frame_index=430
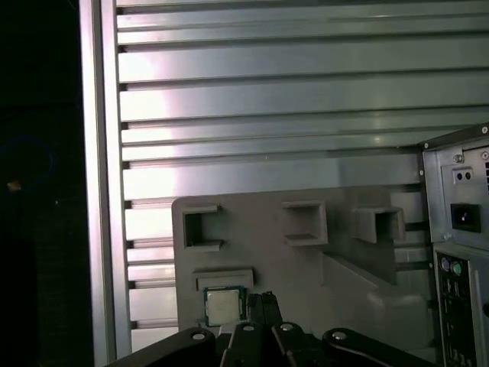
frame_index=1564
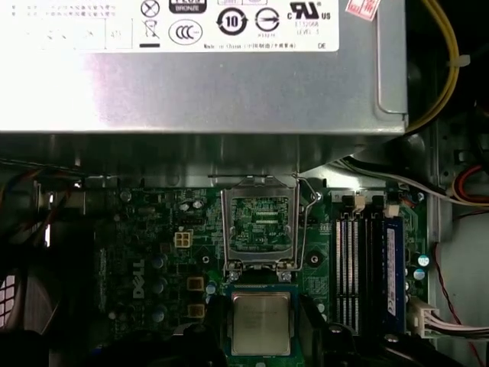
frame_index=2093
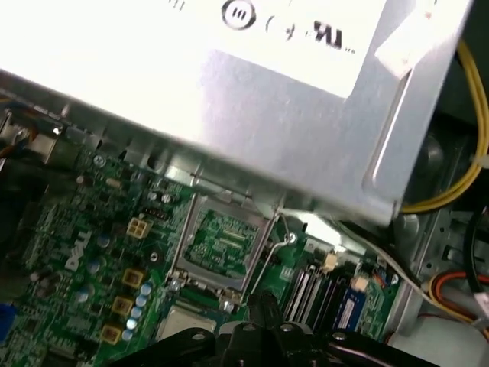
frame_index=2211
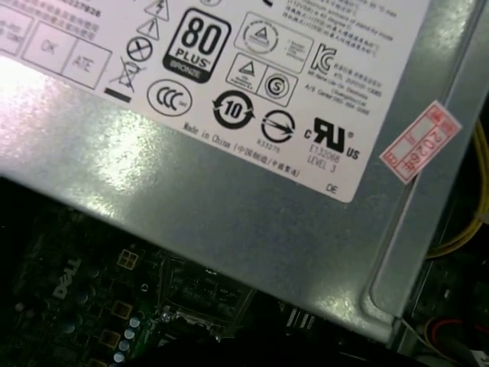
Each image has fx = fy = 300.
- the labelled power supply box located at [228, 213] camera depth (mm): 51
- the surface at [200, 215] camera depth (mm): 51
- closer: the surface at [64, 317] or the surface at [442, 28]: surface at [442, 28]
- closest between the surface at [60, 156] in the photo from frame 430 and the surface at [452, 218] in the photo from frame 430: surface at [452, 218] in the photo from frame 430
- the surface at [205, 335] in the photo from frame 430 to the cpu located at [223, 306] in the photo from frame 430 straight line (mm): 186
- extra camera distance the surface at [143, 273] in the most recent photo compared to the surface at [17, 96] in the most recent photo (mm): 137
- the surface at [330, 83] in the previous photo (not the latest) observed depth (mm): 56
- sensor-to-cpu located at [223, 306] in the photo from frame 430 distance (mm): 281
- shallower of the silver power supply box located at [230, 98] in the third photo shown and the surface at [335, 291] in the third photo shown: silver power supply box located at [230, 98] in the third photo shown
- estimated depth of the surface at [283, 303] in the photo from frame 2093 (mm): 192
